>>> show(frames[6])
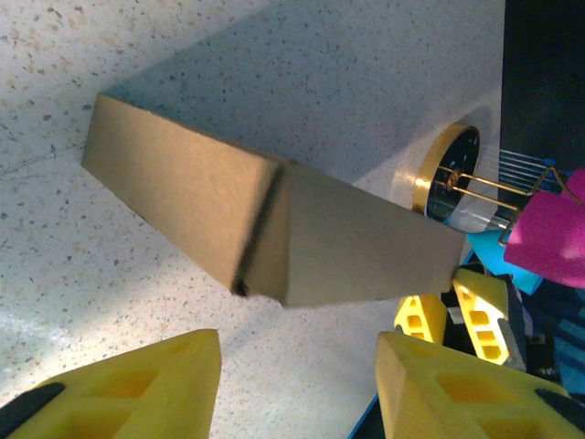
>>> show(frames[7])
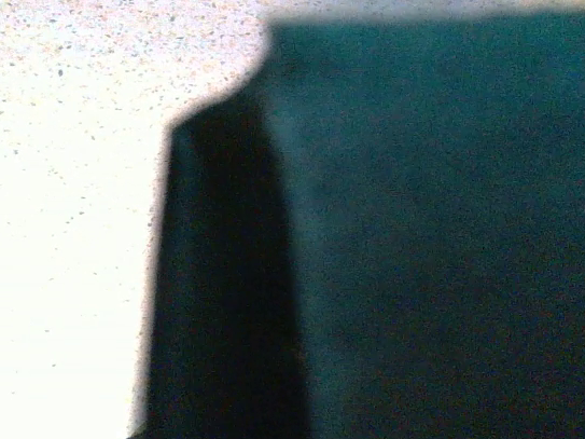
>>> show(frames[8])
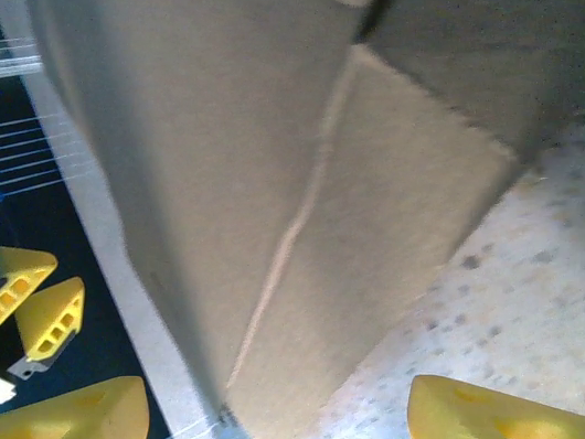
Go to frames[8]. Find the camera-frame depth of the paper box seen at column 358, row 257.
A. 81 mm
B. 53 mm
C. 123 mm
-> C
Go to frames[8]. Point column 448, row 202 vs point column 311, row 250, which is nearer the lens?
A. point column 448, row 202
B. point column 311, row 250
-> A
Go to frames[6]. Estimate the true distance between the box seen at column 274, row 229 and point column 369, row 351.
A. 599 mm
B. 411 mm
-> A
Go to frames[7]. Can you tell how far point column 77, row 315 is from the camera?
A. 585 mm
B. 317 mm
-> B
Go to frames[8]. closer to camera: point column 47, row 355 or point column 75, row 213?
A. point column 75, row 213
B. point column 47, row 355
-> B
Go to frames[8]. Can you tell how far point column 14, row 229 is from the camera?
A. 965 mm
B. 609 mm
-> B
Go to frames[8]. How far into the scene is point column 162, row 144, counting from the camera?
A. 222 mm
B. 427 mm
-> A
